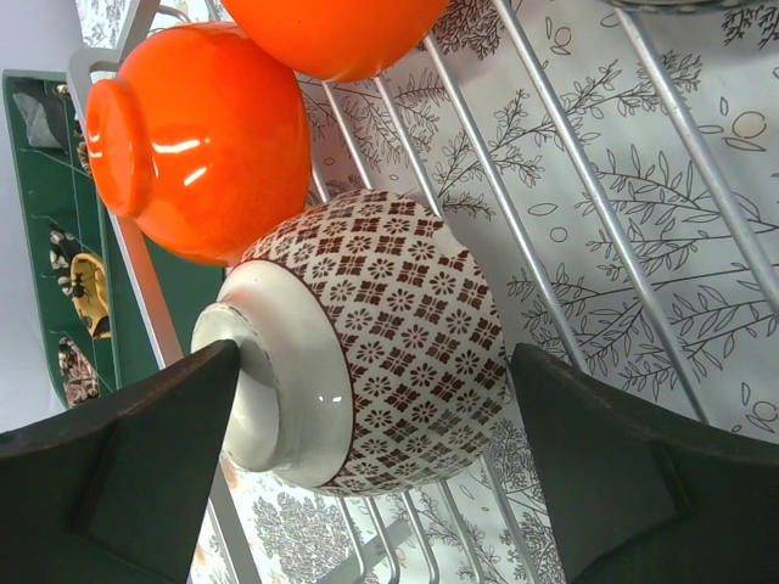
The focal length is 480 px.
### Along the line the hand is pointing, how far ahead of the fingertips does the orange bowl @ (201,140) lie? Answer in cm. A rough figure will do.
About 7 centimeters

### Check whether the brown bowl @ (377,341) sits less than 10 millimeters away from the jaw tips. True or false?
False

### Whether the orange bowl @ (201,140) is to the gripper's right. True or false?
False

